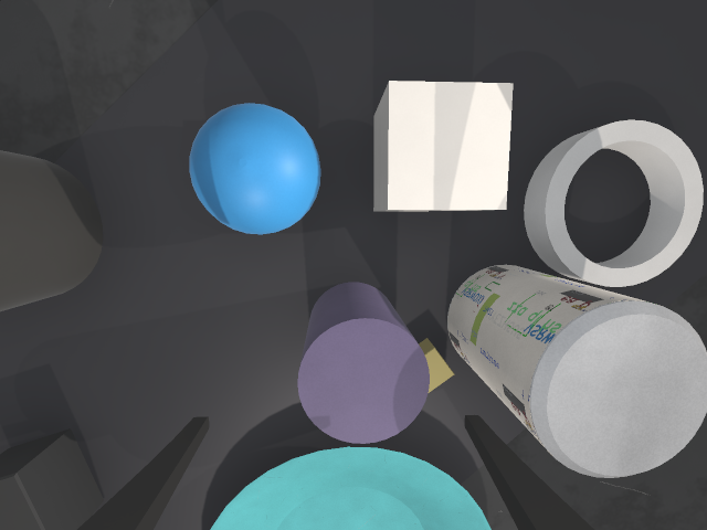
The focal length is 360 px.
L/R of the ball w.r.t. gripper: left
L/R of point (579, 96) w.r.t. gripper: right
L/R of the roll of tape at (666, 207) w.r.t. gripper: right
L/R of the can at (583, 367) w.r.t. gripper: right
